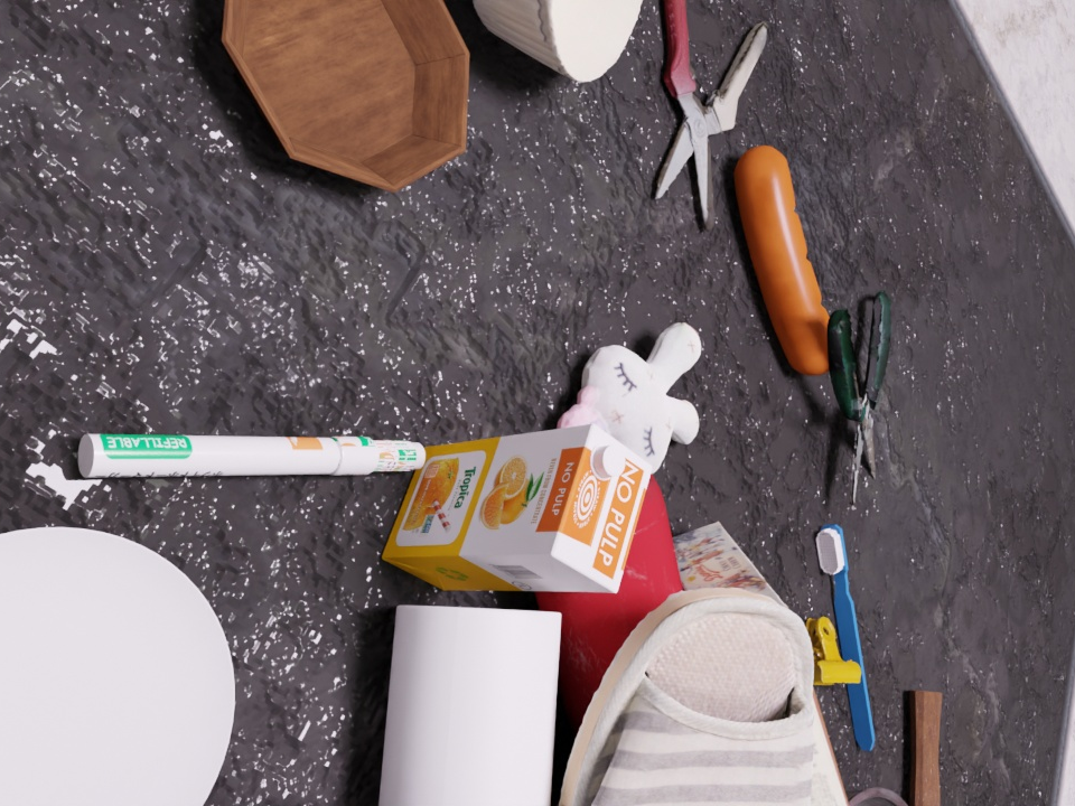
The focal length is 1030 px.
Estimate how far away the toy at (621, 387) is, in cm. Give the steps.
Opposite edges: (683, 322), (625, 446)
True size: about 7.8 cm
Size in pixels = sqrt((683 - 625)^2 + (446 - 322)^2) = 137 px
Distance from the camera = focal length * true size / size in pixels = 1030 * 7.8 / 137 = 58.6 cm
